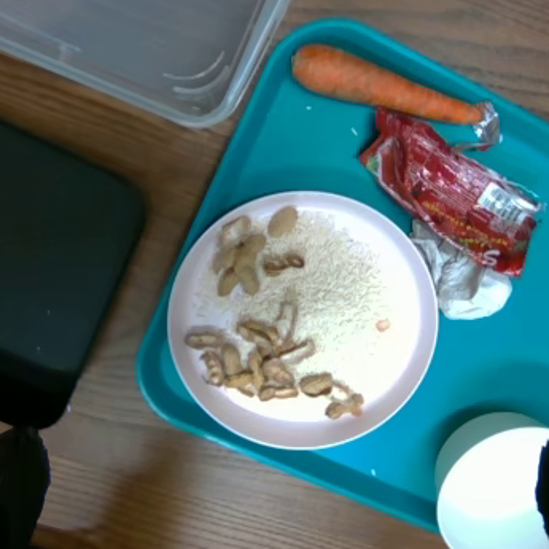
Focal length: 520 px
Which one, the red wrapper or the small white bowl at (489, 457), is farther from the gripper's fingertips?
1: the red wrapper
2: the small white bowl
2
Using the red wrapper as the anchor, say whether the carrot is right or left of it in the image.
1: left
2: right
1
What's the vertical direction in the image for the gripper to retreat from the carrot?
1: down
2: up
1
